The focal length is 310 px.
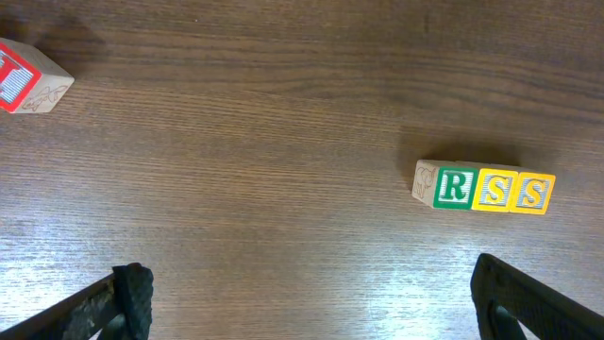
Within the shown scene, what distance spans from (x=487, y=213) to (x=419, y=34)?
154mm

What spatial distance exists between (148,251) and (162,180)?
0.055 metres

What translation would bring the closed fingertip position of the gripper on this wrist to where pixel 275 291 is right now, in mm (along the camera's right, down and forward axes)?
(-21, 62, 148)

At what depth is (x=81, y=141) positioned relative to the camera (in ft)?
0.666

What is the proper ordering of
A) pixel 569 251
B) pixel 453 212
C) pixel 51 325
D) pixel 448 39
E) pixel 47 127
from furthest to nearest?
pixel 569 251, pixel 453 212, pixel 448 39, pixel 47 127, pixel 51 325

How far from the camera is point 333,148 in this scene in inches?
8.88

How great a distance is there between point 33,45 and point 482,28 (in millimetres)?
302

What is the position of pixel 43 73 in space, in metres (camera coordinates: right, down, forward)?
(-0.143, -0.054, 0.167)

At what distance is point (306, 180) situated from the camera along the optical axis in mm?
228

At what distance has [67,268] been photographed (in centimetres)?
21.9

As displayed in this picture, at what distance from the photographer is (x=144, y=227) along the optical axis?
220mm

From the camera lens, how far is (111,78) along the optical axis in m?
0.198

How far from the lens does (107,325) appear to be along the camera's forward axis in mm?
75

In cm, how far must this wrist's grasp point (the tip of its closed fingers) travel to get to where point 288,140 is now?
13.7

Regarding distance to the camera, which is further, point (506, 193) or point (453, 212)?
point (453, 212)

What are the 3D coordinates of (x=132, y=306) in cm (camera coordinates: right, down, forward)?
(-4.6, 3.7, 8.3)

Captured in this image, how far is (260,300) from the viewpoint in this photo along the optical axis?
24.4 cm

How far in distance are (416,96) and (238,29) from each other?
0.441 ft

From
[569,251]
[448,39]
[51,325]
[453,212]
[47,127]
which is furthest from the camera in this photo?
[569,251]

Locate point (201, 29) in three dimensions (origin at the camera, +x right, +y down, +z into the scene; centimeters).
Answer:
(-6.6, -9.2, 19.9)

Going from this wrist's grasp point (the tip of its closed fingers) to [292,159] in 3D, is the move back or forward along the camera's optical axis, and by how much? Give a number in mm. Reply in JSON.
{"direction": "forward", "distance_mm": 128}

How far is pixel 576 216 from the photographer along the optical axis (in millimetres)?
264

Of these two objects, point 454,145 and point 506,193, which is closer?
point 506,193

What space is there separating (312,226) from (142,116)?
144 mm

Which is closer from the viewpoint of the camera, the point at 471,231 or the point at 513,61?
the point at 513,61

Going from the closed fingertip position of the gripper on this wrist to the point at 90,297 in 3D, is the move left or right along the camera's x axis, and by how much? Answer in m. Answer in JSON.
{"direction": "left", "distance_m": 0.050}

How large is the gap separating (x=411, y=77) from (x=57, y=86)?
0.232 metres
